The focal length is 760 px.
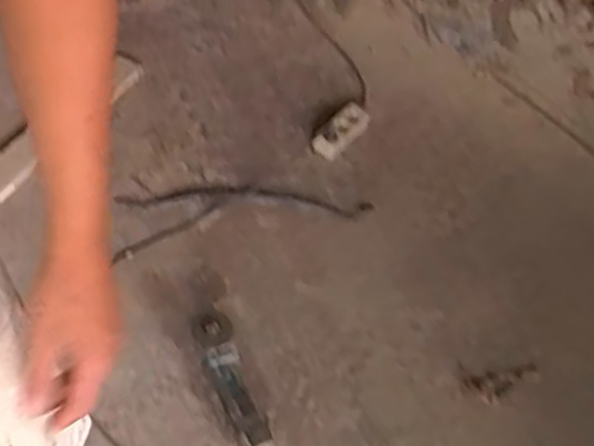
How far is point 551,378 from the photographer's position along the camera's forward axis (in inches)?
62.22

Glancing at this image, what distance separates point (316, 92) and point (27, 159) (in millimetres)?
782

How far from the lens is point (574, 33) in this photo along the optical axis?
2397mm

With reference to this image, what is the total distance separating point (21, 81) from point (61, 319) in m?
0.17

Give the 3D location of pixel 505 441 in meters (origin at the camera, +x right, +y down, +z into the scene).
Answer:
(0.381, 0.410, 1.518)

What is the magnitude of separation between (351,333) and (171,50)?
0.97m

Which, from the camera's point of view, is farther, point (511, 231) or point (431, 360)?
point (511, 231)

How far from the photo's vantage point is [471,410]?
1.53m

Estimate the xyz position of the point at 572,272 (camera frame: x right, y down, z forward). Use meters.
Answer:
(0.577, 0.104, 1.739)

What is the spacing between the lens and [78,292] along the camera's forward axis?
515 millimetres

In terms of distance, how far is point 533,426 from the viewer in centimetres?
154.0

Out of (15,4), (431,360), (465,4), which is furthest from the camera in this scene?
(465,4)

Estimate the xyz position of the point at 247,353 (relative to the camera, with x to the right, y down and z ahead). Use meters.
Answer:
(-0.102, 0.256, 1.501)

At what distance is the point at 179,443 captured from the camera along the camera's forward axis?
1368mm

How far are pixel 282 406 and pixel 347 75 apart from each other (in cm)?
101.5

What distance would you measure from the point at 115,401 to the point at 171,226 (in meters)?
0.45

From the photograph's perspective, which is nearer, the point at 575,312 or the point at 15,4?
the point at 15,4

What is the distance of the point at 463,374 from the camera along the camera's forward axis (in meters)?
1.57

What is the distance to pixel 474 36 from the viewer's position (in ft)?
7.62

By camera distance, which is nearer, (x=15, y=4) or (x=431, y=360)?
(x=15, y=4)

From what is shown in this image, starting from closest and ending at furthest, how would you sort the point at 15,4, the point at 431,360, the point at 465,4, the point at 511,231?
the point at 15,4, the point at 431,360, the point at 511,231, the point at 465,4

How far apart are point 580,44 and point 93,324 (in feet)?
7.04

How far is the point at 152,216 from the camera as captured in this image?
169.3 cm
